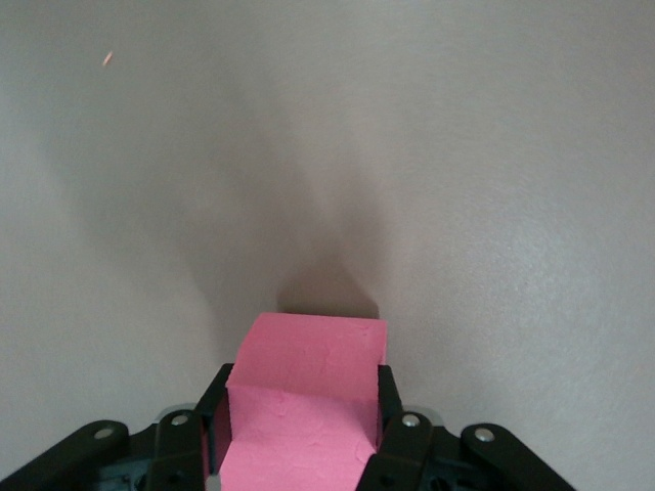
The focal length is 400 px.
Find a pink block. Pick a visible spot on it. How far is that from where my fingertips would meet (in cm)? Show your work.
Where the fingertips would meet: pixel (305, 399), depth ~ 16.4 cm
Pink block: pixel (303, 378), depth ~ 13.4 cm
Ahead = object depth - fingertip depth = 13.4 - 16.4 = -3.0 cm
Right of the fingertips ~ 0.1 cm
Down from the fingertips ~ -1.9 cm
Total distance = sqrt(ahead**2 + right**2 + down**2) = sqrt((-3.0)**2 + 0.1**2 + (-1.9)**2) = 3.6 cm
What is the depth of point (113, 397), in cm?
22.2
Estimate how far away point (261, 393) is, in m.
0.129
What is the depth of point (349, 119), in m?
0.166
